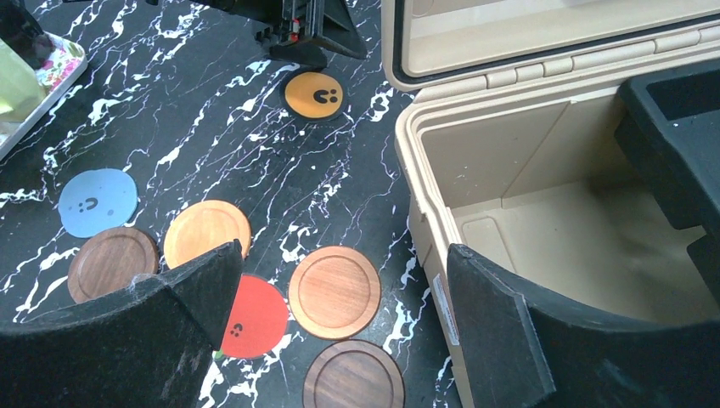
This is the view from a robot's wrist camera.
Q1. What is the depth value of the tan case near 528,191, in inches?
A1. It's 14.9 in away.

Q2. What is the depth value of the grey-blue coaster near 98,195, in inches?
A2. It's 16.1 in away.

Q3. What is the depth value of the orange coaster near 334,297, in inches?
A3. It's 13.9 in away.

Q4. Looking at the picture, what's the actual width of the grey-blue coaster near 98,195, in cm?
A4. Just about 8.5 cm.

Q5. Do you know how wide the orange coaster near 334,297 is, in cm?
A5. 8.8 cm

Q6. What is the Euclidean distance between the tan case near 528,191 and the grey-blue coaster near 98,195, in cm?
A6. 46.7 cm

